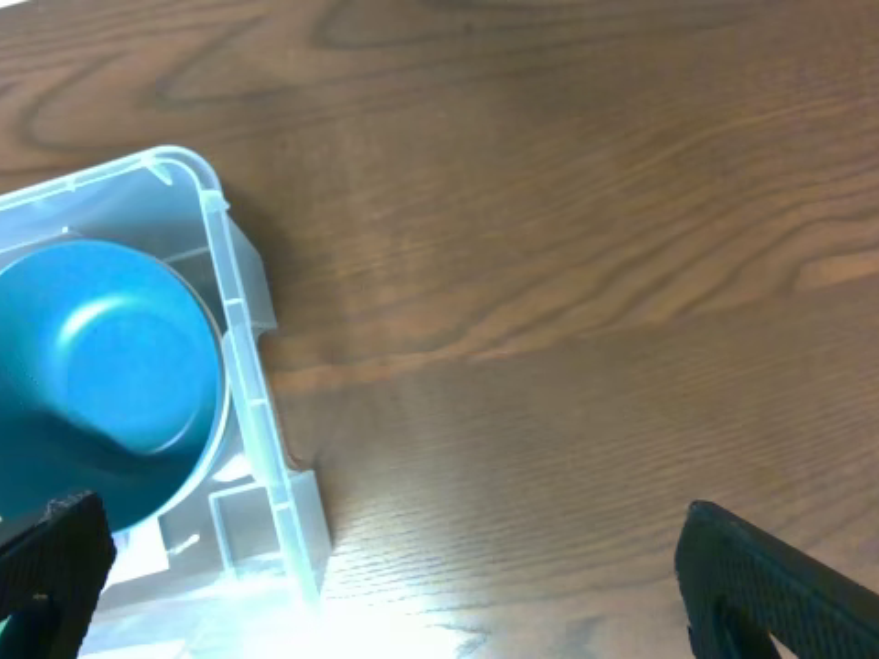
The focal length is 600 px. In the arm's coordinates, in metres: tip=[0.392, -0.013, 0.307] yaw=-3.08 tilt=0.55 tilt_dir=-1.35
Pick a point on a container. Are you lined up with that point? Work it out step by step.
Container: pixel (220, 566)
Where the gripper would land: (431, 430)
Offset right in the image ≈ -0.146 m
Offset up in the image ≈ -0.096 m
Image right, in the arm's axes = (cos(yaw), sin(yaw)) = (cos(-3.08), sin(-3.08)) = (-0.998, -0.062)
Image up, in the arm's axes = (-sin(yaw), cos(yaw)) = (0.062, -0.998)
Move = offset right × image right + offset up × image up = -0.146 × (-0.998, -0.062) + (-0.096) × (0.062, -0.998) = (0.140, 0.105) m
Target = tip + move = (0.392, -0.013) + (0.140, 0.105) = (0.532, 0.092) m
Distance to move = √(0.140² + 0.105²) = 0.175 m
Lined up (within 0.02 m)? 0.175 ≥ 0.02, so no
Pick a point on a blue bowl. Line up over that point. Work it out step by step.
Blue bowl: pixel (86, 387)
Where the gripper would land: (431, 430)
Offset right in the image ≈ -0.229 m
Offset up in the image ≈ 0.027 m
Image right, in the arm's axes = (cos(yaw), sin(yaw)) = (cos(-3.08), sin(-3.08)) = (-0.998, -0.062)
Image up, in the arm's axes = (-sin(yaw), cos(yaw)) = (0.062, -0.998)
Move = offset right × image right + offset up × image up = -0.229 × (-0.998, -0.062) + 0.027 × (0.062, -0.998) = (0.230, -0.013) m
Target = tip + move = (0.392, -0.013) + (0.230, -0.013) = (0.622, -0.026) m
Distance to move = √(0.230² + (-0.013)²) = 0.230 m
Lined up already (within 0.02 m)? 0.230 ≥ 0.02, so no
